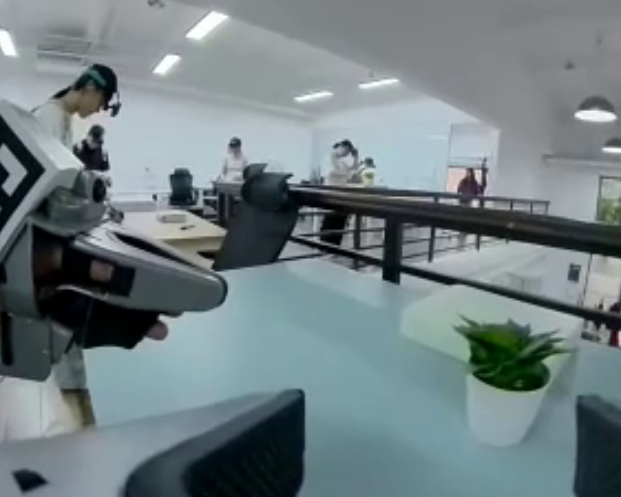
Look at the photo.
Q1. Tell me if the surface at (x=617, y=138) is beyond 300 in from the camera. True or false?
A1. False

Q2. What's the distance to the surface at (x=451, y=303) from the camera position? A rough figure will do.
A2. It's 66 cm away.

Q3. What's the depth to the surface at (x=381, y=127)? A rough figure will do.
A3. Depth: 649 cm.

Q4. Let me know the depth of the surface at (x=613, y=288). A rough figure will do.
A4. 519 cm.

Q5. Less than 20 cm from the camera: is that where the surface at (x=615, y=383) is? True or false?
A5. False

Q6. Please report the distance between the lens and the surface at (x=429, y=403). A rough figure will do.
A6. Somewhere near 44 cm.

